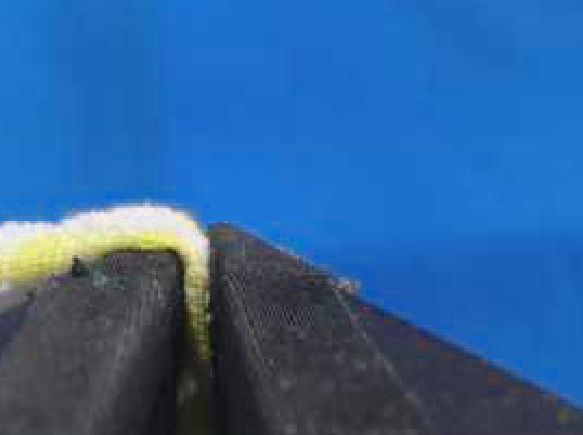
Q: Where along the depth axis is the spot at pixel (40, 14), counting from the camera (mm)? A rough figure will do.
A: 341mm
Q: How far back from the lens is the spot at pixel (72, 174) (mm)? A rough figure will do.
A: 327mm
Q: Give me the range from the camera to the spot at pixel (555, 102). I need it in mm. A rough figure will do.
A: 352mm
